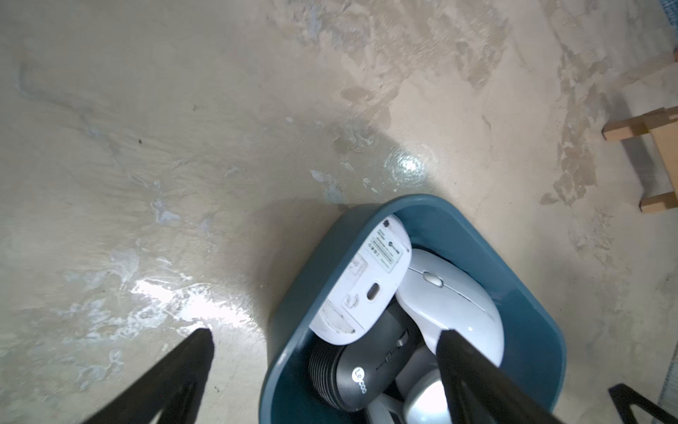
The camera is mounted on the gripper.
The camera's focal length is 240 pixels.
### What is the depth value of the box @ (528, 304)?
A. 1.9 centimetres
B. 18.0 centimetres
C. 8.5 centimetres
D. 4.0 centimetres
B

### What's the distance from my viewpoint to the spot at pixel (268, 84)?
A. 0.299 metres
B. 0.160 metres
B

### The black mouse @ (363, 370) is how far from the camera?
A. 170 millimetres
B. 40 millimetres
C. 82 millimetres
A

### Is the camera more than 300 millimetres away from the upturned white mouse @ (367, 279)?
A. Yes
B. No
B

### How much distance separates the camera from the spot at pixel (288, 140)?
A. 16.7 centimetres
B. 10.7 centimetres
A

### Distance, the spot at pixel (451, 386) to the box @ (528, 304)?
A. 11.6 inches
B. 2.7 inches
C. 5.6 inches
C

